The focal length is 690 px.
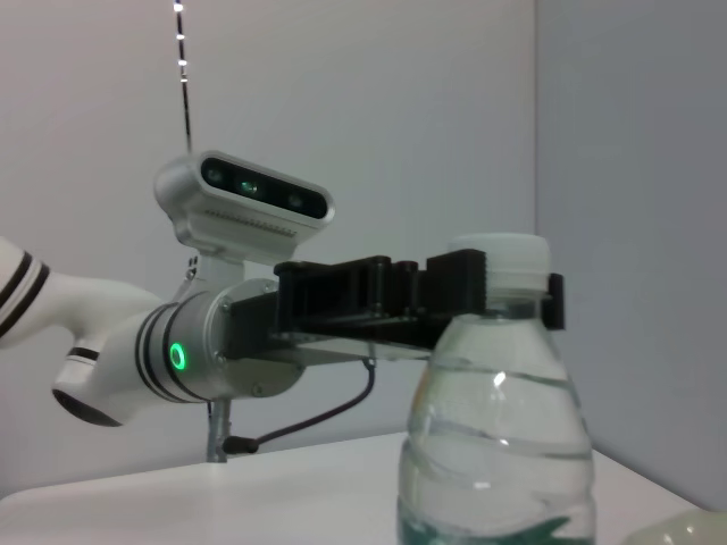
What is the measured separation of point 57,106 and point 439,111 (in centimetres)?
39.8

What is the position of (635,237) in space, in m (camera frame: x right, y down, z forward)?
(0.259, -0.035, 0.679)

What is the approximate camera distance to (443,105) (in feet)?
2.578

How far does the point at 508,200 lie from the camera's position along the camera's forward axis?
824 millimetres

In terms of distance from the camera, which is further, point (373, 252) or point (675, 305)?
point (373, 252)

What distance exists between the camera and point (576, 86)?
0.759 metres

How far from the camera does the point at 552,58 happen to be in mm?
802

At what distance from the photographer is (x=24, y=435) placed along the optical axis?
0.699m

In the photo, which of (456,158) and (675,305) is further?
(456,158)

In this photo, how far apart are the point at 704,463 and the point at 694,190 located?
0.240 meters

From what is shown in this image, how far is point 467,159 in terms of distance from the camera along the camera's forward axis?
31.59 inches

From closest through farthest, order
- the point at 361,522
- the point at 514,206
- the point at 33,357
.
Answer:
the point at 361,522, the point at 33,357, the point at 514,206

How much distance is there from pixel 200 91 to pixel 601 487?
1.813 feet

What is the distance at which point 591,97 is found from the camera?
0.734 m

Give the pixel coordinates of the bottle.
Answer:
(496,444)

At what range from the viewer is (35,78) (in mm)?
663

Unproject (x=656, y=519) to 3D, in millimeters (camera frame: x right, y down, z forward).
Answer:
(239, 206, 583)

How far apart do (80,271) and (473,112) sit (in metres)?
0.460
